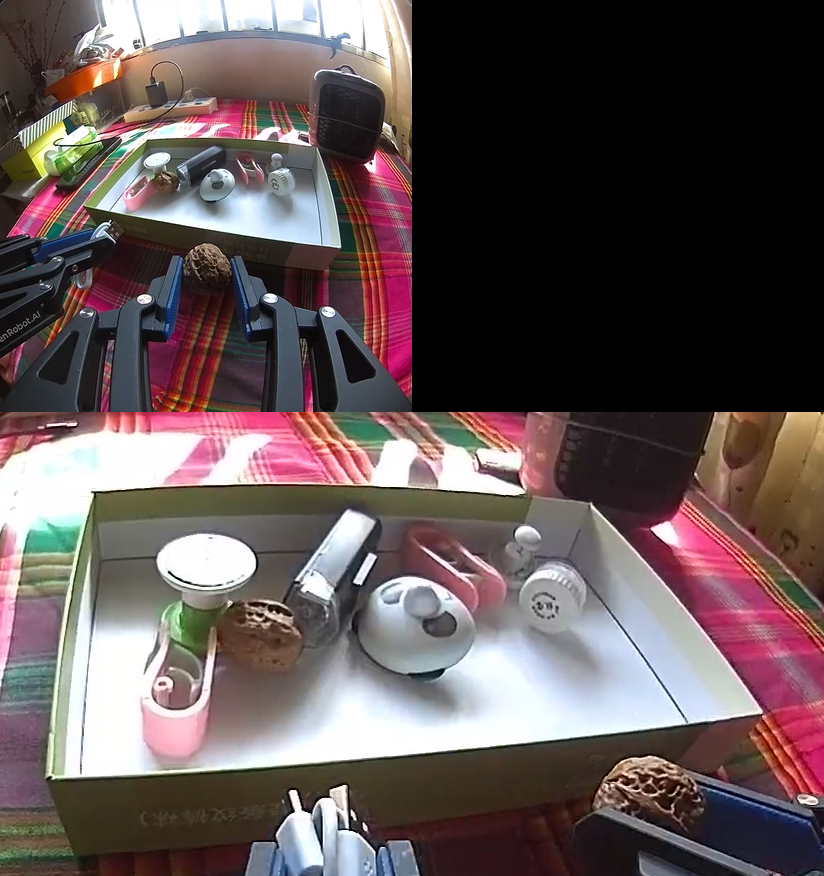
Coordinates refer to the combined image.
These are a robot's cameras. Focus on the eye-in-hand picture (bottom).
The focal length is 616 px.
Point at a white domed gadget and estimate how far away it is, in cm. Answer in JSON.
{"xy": [413, 627], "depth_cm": 21.8}
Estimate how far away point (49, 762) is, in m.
0.135
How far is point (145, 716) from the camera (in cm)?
17.7
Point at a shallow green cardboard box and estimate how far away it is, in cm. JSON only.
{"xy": [379, 793], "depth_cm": 16.2}
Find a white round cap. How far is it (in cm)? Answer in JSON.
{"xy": [552, 596], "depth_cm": 24.4}
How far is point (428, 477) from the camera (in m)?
0.350
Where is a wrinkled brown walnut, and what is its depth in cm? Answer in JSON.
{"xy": [649, 789], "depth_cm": 13.8}
